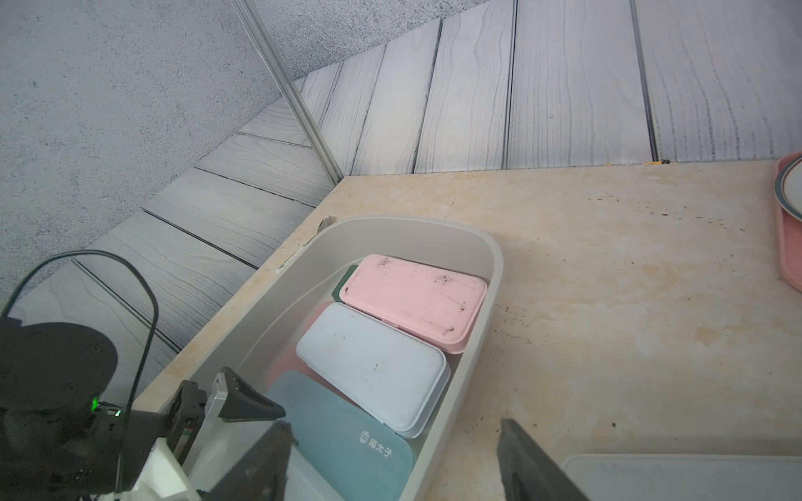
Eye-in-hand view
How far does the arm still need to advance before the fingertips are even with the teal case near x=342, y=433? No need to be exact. 12cm more.
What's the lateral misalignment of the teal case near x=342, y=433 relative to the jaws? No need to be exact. 6cm to the left, roughly.
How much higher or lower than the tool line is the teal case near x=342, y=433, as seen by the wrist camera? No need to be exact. Nudge it 19cm down.
